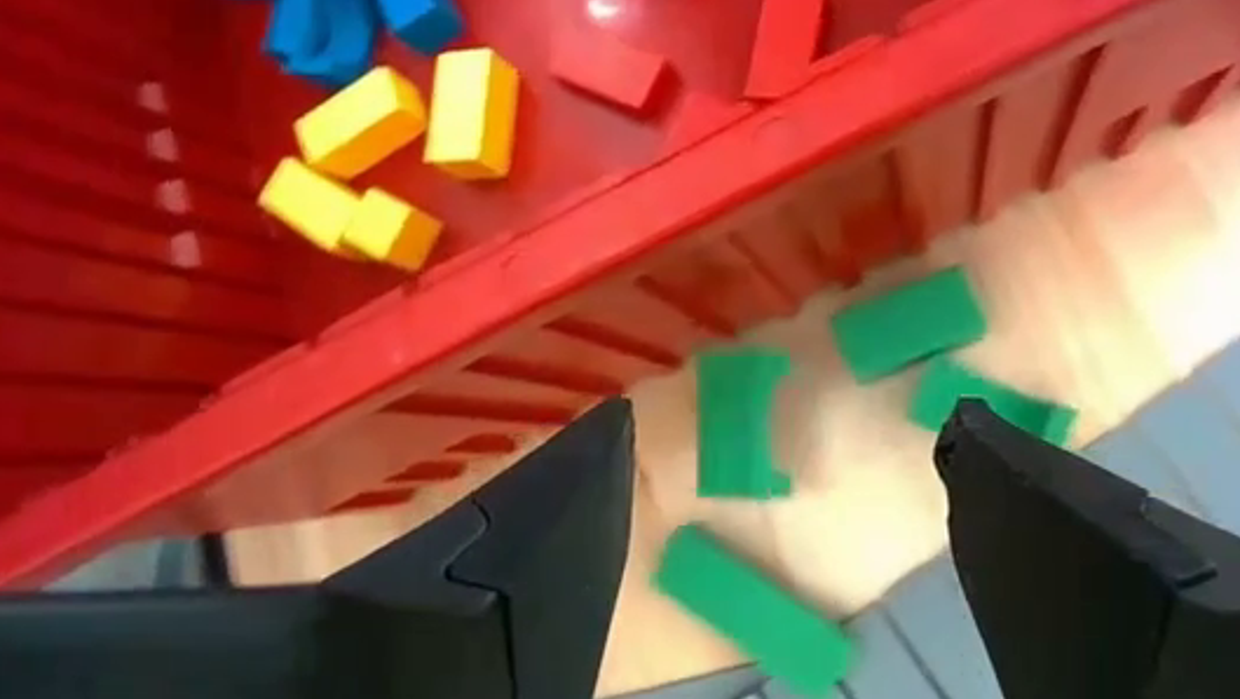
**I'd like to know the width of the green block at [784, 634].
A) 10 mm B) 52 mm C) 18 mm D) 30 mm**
D

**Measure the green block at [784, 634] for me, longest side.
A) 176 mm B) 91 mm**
B

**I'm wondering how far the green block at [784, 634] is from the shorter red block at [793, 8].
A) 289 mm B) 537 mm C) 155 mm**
A

